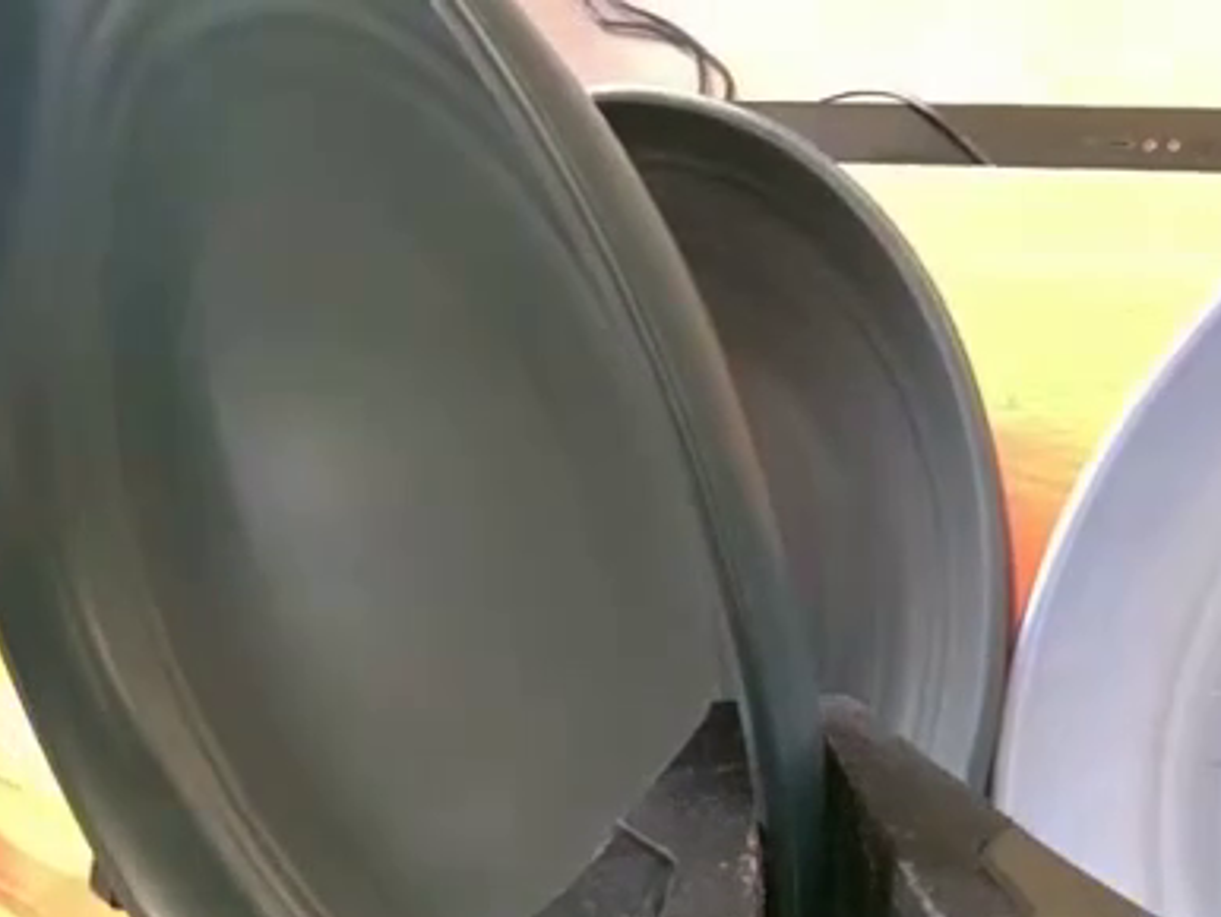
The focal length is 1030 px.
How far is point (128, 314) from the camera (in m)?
0.177
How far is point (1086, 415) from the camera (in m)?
0.184
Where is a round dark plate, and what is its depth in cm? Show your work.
Pixel: (833, 320)
Edges: (733, 104), (989, 768)
Span in pixels = √((989 − 733)² + (768 − 104)²) = 712 px
Physical span ≈ 11.1 cm
Distance from the camera = focal length × physical span ÷ span in pixels = 1030 × 11.1 ÷ 712 = 16.1 cm
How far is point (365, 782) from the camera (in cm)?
17.4
